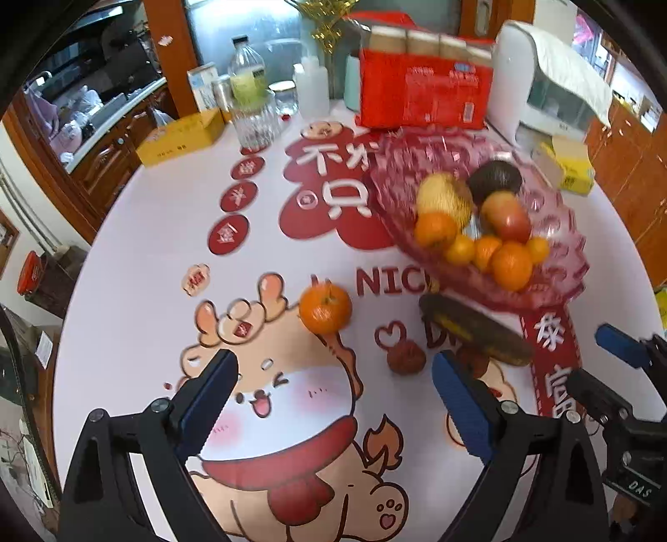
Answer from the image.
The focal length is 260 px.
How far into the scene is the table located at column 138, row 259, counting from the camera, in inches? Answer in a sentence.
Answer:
The camera is separated from the table located at column 138, row 259 by 11.0 in.
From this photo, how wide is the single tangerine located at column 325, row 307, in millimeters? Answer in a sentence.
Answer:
The real-world width of the single tangerine located at column 325, row 307 is close to 44 mm.
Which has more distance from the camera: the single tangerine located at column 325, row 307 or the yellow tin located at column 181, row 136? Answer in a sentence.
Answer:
Between the single tangerine located at column 325, row 307 and the yellow tin located at column 181, row 136, the one that lies farther from the camera is the yellow tin.
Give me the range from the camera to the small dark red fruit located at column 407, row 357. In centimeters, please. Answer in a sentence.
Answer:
The small dark red fruit located at column 407, row 357 has a depth from the camera of 18.7 cm.
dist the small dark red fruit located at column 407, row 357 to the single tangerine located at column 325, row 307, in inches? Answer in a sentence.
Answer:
The small dark red fruit located at column 407, row 357 and the single tangerine located at column 325, row 307 sit about 2.9 in from each other.
